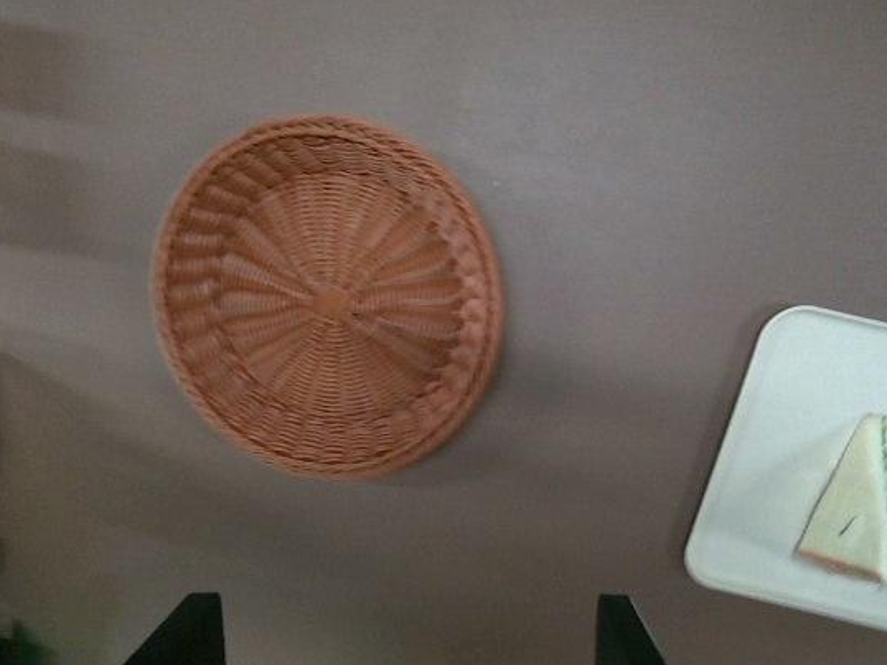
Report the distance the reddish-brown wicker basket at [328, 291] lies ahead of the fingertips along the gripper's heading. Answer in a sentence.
The along-axis distance from the fingertips to the reddish-brown wicker basket at [328, 291] works out to 41.1 centimeters.
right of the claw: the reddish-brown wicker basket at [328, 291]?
no
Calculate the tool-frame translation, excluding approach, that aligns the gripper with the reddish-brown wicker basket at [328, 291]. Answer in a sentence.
The sideways and vertical offset from the gripper's axis to the reddish-brown wicker basket at [328, 291] is 10.2 centimeters to the left and 8.0 centimeters up.
